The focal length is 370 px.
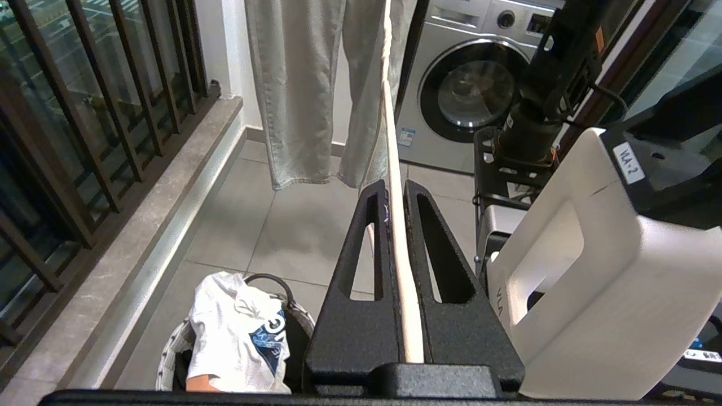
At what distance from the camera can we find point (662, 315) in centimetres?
26.1

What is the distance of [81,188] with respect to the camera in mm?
916

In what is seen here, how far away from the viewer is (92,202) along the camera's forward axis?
96.4 centimetres

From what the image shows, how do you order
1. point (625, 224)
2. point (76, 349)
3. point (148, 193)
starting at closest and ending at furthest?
point (625, 224) → point (76, 349) → point (148, 193)

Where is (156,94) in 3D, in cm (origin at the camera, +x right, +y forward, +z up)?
(-63.1, 113.7, 36.0)

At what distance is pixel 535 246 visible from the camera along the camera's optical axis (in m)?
0.384

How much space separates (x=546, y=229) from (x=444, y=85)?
134.6 centimetres

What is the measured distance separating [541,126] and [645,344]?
15.16 inches

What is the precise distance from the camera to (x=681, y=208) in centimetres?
22.5

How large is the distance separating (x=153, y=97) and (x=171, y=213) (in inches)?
14.32

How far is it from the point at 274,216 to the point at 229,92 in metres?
0.558

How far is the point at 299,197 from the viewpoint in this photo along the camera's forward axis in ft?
5.314

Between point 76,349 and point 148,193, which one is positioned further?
point 148,193

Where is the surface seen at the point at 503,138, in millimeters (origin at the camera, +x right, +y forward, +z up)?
(251, 636, 124)

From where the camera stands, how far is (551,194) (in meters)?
0.358

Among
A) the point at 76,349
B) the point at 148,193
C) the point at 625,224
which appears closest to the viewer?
the point at 625,224

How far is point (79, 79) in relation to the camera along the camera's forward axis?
84.2 cm

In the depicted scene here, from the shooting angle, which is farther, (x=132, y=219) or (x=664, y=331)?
(x=132, y=219)

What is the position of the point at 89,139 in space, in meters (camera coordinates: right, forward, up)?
(-0.653, 0.884, 0.171)

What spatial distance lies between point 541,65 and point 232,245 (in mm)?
1199

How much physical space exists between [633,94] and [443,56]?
768mm

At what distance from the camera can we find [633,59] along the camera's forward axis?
1333 millimetres

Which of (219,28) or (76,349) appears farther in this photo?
(219,28)
